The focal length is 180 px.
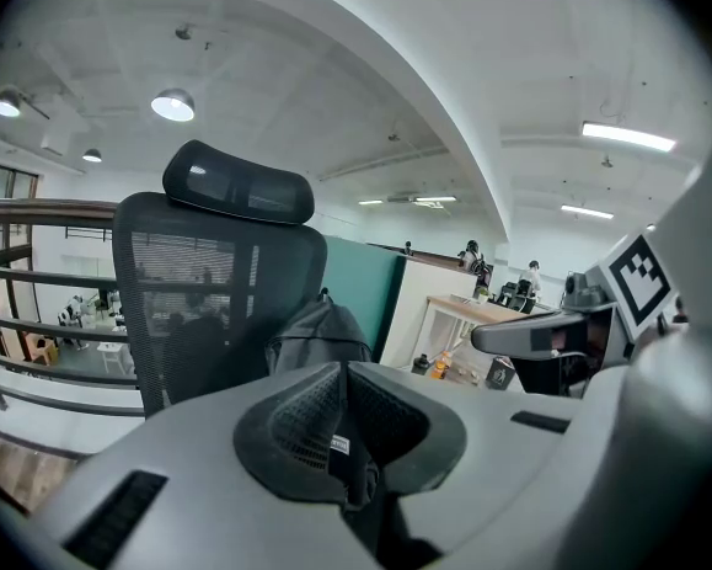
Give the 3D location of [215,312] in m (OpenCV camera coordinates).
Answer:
(-0.297, 0.063, 0.334)

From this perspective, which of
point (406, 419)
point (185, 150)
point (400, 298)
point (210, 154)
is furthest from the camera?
point (400, 298)

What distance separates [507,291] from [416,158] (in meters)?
4.23

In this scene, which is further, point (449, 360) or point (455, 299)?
point (455, 299)

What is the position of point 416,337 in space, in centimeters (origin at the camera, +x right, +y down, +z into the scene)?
(42.8, 37.7, 128.1)

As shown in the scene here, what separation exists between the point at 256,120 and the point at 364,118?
2.21 meters

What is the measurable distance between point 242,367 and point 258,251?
0.28m

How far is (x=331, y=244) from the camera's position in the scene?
0.64m

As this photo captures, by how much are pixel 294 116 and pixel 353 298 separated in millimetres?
3992

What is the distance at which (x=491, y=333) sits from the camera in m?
0.14

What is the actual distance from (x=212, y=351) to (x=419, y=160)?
4.90m

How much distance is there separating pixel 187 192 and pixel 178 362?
13.54 inches

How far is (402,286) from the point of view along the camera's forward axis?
1.00 metres

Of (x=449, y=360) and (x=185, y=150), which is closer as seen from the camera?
(x=185, y=150)

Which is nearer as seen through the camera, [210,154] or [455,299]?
[210,154]

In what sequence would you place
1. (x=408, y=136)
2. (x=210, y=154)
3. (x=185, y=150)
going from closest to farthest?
(x=185, y=150) → (x=210, y=154) → (x=408, y=136)

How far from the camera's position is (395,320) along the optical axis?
1038 mm

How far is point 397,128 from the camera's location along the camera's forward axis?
112.56 inches

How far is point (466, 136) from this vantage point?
132.9cm

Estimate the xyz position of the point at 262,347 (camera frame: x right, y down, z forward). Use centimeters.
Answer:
(-23.1, 16.1, 42.1)

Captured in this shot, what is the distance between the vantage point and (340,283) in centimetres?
71.7

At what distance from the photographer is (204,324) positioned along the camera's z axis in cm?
31.4

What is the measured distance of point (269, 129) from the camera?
10.022 ft
